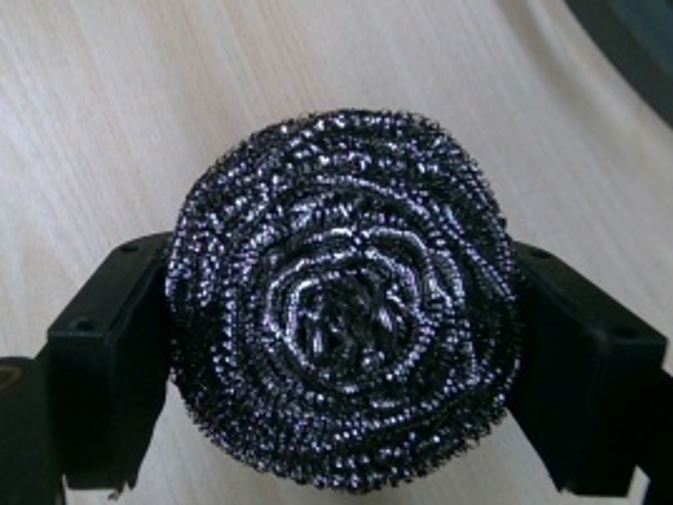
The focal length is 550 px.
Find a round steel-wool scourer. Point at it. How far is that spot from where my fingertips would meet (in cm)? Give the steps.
Where the fingertips would meet: pixel (316, 262), depth ≈ 11.2 cm
Round steel-wool scourer: pixel (342, 272), depth ≈ 7.5 cm
Forward = object depth − fingertip depth = 7.5 − 11.2 = -3.7 cm
Right of the fingertips ≈ 0.1 cm
Down from the fingertips ≈ -0.1 cm
Distance = √(forward² + right² + down²) = √((-3.7)² + 0.1² + (-0.1)²) = 3.7 cm
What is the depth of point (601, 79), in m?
0.153
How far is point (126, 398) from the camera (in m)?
0.071
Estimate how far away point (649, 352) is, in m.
0.065
